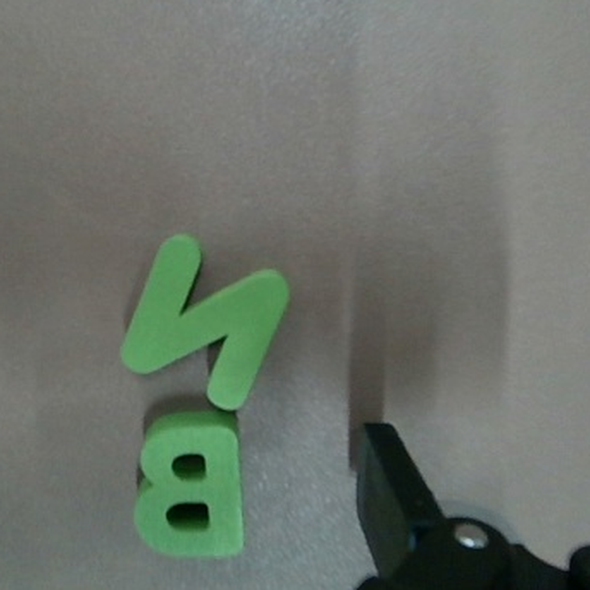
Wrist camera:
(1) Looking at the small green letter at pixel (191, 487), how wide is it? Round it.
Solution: Approximately 2 cm.
